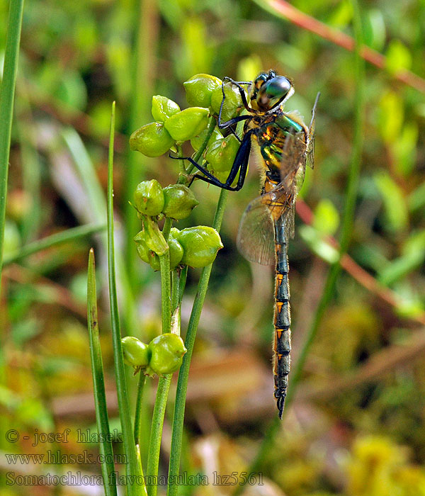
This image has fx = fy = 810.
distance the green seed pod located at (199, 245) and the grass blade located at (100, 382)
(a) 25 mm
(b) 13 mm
a
